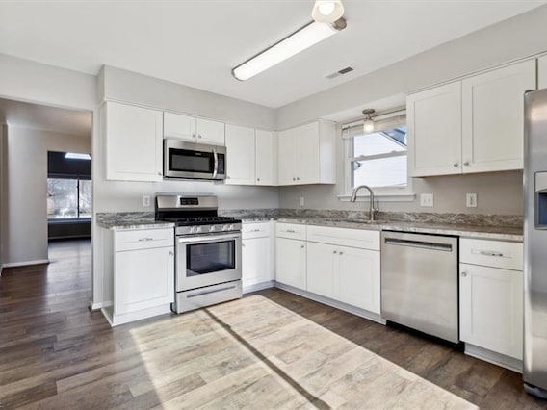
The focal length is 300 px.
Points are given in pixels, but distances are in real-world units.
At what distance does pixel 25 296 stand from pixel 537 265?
4870 mm

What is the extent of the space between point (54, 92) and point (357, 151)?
3340 millimetres

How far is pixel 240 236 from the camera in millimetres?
3527

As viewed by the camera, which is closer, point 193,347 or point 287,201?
point 193,347

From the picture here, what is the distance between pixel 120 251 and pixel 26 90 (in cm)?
176

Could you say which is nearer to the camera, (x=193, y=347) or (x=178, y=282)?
(x=193, y=347)

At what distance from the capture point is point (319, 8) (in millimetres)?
1722

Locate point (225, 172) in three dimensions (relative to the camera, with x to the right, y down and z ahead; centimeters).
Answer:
(-59, -40, 377)

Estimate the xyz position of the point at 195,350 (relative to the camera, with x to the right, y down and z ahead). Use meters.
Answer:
(-0.59, 1.10, 2.28)

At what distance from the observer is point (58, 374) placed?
1977 millimetres

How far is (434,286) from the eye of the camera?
7.56 feet

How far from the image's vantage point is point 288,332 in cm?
257

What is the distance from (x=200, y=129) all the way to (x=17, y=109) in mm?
2928

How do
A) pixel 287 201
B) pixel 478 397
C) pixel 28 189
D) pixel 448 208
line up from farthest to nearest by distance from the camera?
1. pixel 28 189
2. pixel 287 201
3. pixel 448 208
4. pixel 478 397

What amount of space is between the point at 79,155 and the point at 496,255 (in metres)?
9.96

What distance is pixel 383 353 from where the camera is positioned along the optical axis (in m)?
2.20

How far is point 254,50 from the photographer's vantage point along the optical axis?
2.68 meters

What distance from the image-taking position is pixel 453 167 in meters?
2.46

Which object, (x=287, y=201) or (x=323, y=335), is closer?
(x=323, y=335)

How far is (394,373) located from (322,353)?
505 millimetres

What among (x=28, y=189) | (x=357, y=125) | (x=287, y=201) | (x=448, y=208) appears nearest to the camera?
(x=448, y=208)

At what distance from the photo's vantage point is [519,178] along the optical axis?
2.33 metres

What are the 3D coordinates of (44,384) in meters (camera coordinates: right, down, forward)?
(-1.41, 1.11, 1.88)
